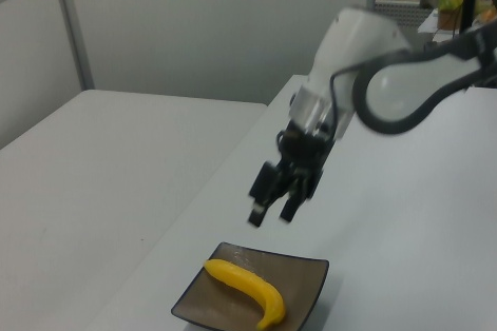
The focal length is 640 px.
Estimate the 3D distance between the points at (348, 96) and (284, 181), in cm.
15.4
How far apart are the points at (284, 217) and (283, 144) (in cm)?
14.6
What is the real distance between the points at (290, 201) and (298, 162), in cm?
11.6
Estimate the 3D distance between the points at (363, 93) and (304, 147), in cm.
14.9
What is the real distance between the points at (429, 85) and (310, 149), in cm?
20.7
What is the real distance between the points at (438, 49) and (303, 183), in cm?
29.5
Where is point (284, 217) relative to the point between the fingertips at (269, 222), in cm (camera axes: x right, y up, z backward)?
2.5, 1.0, -3.4
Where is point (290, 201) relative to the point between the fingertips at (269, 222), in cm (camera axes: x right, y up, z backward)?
3.4, 3.5, -2.4
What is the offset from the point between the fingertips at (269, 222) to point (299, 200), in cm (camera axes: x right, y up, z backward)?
4.7, 3.6, -1.4
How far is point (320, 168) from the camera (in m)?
0.951
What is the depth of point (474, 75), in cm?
76.5
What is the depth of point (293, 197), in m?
1.035
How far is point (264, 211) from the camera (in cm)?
95.7
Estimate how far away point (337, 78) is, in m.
0.878
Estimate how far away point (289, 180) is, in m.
0.956
